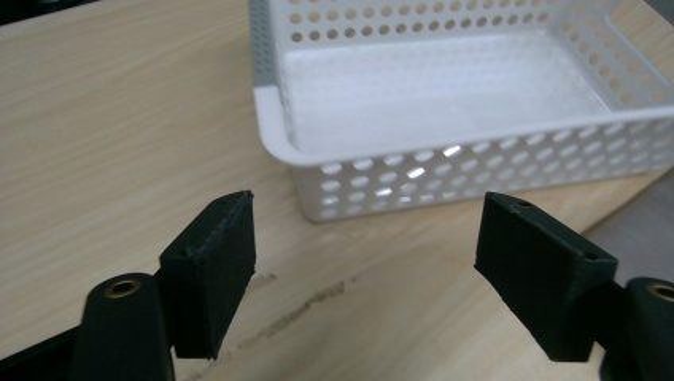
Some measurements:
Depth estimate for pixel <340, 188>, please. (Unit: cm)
approximately 17.8cm
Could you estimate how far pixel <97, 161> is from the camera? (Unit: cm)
approximately 22.5cm
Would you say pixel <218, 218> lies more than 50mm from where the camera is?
yes
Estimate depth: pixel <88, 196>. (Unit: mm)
approximately 212mm
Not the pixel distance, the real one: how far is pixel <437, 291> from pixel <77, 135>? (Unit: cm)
approximately 25.7cm
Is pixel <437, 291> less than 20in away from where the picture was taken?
yes
